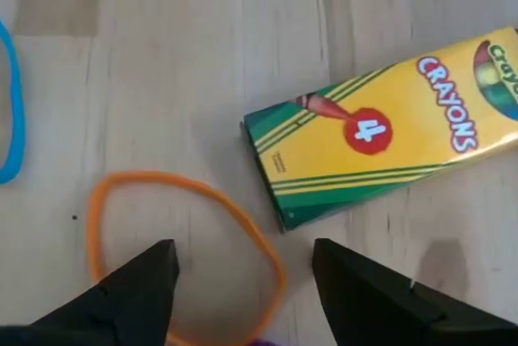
fingertip distance (the yellow crayon box @ (451, 106))	0.08 meters
